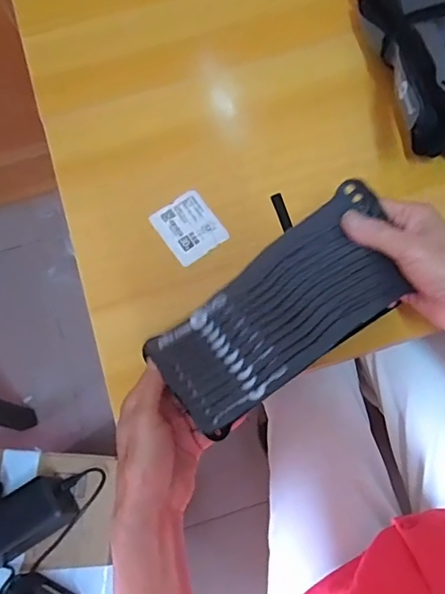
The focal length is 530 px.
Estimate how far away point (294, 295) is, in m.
0.36
